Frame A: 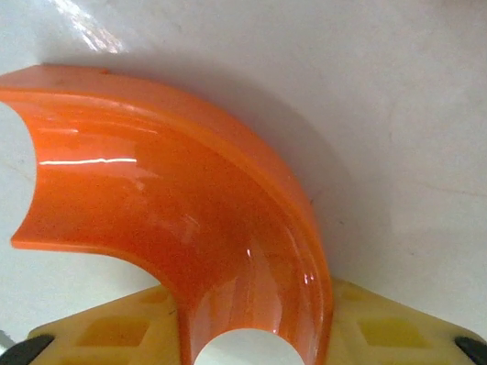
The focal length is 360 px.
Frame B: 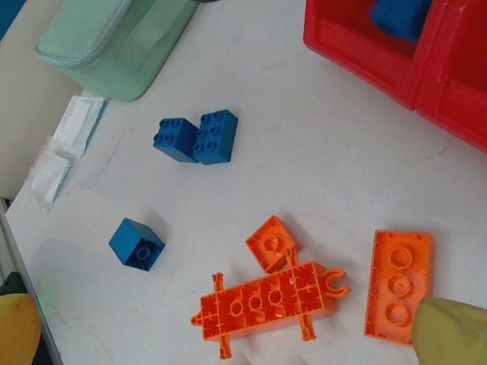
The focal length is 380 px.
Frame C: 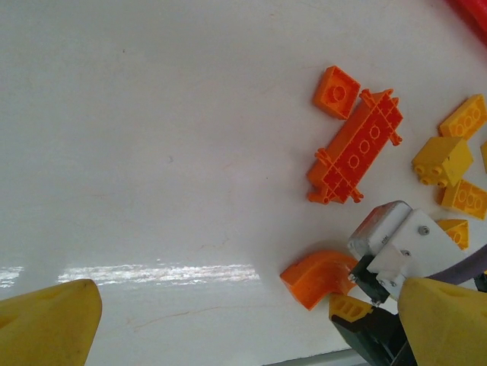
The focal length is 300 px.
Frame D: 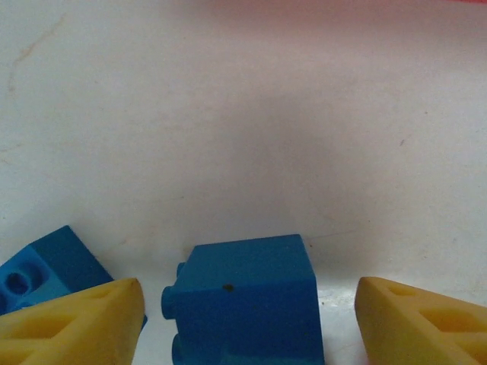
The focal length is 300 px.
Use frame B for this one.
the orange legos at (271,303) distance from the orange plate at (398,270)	8.2 cm
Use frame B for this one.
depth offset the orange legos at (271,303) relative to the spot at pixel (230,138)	-10.8 cm
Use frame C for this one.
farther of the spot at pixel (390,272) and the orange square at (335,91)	The orange square at (335,91)
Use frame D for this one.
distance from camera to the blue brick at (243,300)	7.8 cm
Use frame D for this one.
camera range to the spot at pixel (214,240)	10.8 cm
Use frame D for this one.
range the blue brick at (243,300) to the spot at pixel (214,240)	3.3 cm
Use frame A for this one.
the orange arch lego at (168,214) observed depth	7.4 cm
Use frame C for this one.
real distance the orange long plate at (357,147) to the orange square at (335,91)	4.9 cm
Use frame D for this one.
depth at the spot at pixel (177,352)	8.6 cm
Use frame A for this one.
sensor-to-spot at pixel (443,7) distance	6.2 cm
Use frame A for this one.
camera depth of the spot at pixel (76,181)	7.2 cm
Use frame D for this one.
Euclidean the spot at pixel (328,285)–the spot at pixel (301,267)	3.3 cm
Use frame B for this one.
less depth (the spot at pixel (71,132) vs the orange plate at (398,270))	The orange plate at (398,270)
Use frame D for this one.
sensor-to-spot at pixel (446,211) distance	10.1 cm
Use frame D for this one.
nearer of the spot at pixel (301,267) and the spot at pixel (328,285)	The spot at pixel (301,267)
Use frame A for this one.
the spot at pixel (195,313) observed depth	7.9 cm
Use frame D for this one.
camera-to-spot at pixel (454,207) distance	10.1 cm
